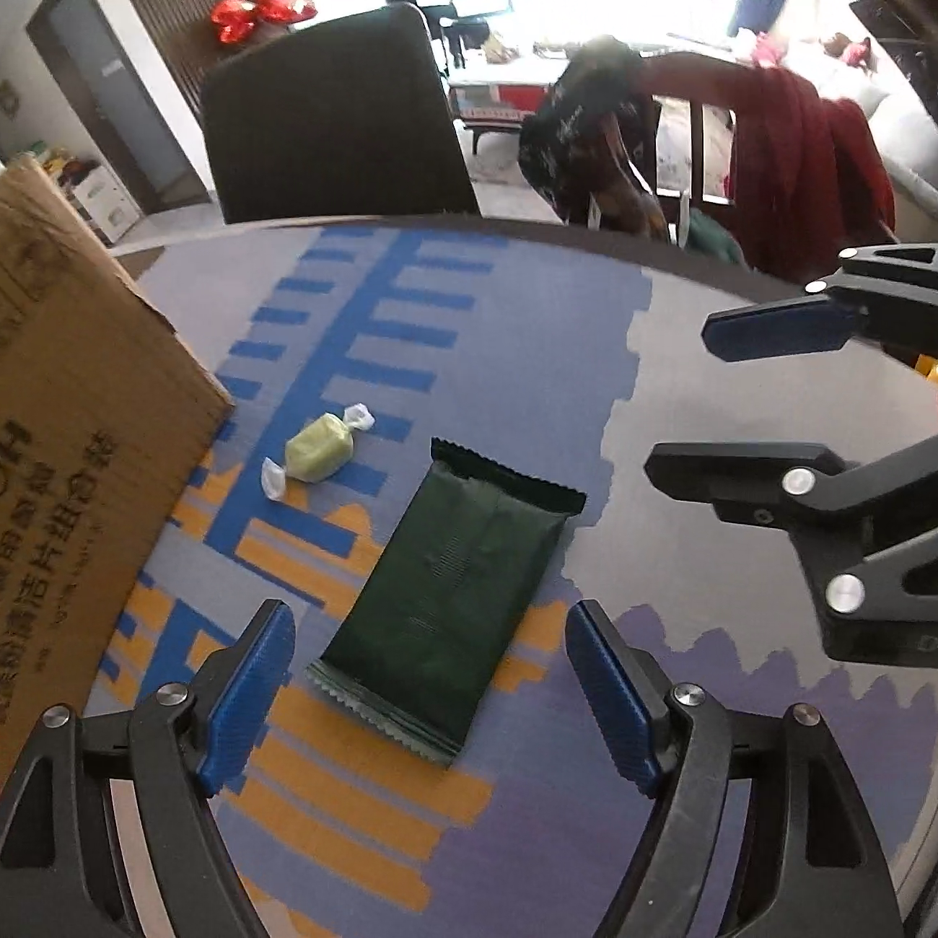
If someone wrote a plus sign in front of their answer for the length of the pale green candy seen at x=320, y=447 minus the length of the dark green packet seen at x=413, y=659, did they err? yes
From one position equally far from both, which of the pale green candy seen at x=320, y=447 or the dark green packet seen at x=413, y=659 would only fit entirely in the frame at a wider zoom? the dark green packet
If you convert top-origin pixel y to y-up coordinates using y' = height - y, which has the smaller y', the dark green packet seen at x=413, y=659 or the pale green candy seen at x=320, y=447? the dark green packet
